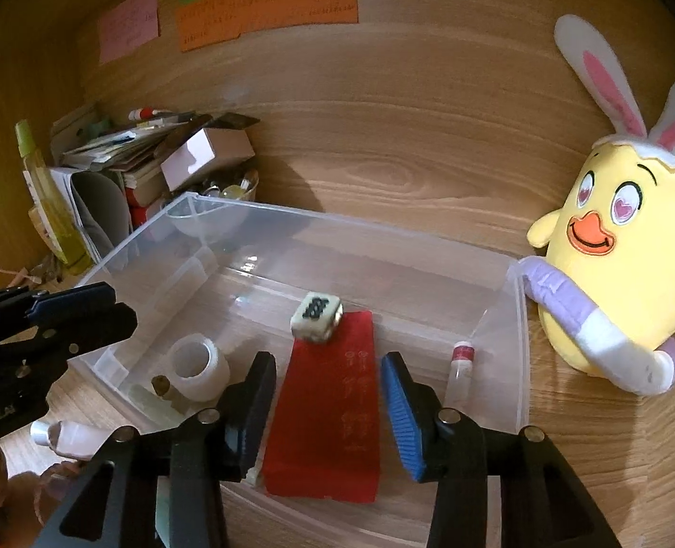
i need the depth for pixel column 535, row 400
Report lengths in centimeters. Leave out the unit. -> 15.9
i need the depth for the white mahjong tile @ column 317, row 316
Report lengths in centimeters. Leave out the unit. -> 19.7
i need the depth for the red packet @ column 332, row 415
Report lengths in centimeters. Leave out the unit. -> 14.0
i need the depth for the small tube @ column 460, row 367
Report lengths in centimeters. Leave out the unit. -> 16.8
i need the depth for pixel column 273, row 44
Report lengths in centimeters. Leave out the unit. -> 21.4
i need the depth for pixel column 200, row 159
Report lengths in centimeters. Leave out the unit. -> 23.8
